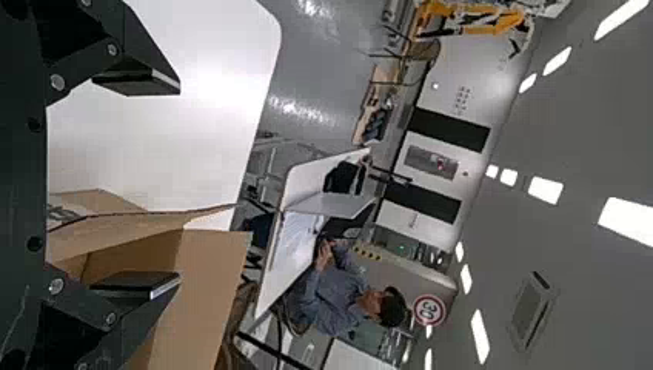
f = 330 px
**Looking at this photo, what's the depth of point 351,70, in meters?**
It's 3.722 m away.

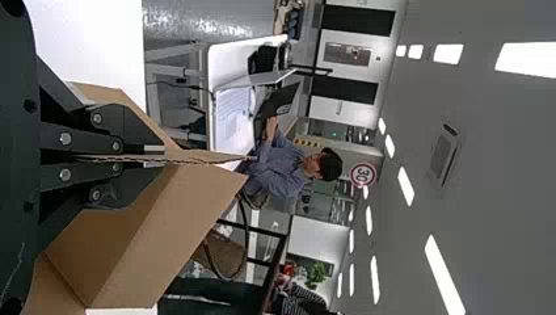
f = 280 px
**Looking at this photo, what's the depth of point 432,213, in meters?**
It's 4.036 m away.

